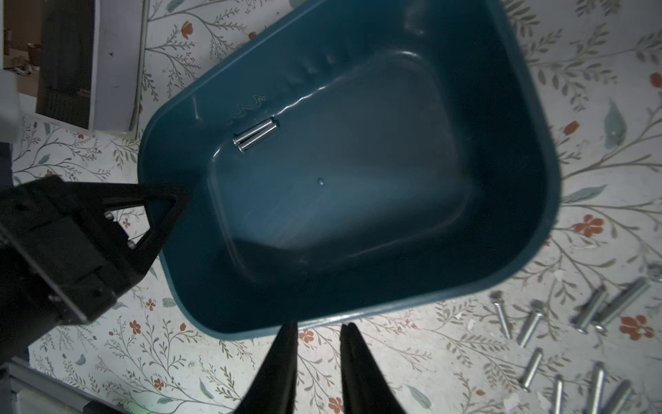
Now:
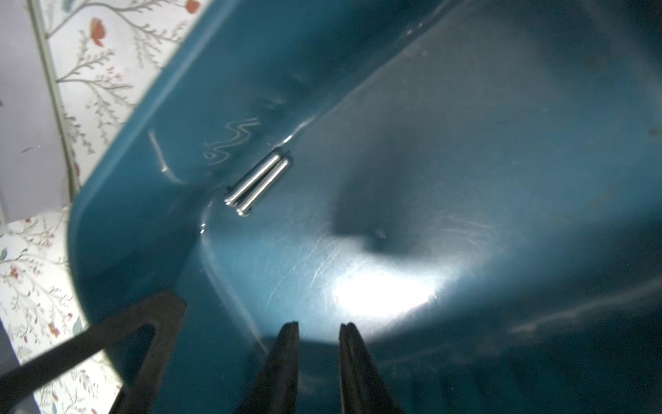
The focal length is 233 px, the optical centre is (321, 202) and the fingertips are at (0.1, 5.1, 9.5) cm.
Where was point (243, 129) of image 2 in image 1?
[259, 101]
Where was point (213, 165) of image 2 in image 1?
[236, 118]
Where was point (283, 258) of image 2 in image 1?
[260, 188]
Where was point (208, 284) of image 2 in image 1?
[208, 197]
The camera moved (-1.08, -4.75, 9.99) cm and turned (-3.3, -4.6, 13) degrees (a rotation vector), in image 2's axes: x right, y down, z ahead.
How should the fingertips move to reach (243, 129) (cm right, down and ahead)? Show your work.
Match in image 1: (259, 101)
Lens distortion: small, but non-square pixels can throw off triangulation
Estimated depth: about 10.3 cm
Right of the camera: about -3.4 cm
Down from the camera: about -3.0 cm
Offset = (right, down, depth) - fingertips = (-3.4, -3.0, 10.3) - (0.1, 5.1, 9.5) = (-3.5, -8.1, 0.8) cm
Between the fingers? no
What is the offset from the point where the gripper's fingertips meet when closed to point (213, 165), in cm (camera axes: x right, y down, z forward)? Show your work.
Match in image 1: (236, 118)
Lens distortion: small, but non-square pixels can throw off triangulation
Estimated depth: about 11.3 cm
Right of the camera = (x - centre x) * depth / focal length = (213 - 321) * 11.3 / 233 = -5.2 cm
Down from the camera = (y - centre y) * depth / focal length = (165 - 202) * 11.3 / 233 = -1.8 cm
Offset = (right, down, depth) - fingertips = (-5.2, -1.8, 11.3) - (0.1, 5.1, 9.5) = (-5.3, -6.9, 1.8) cm
Between the fingers? no
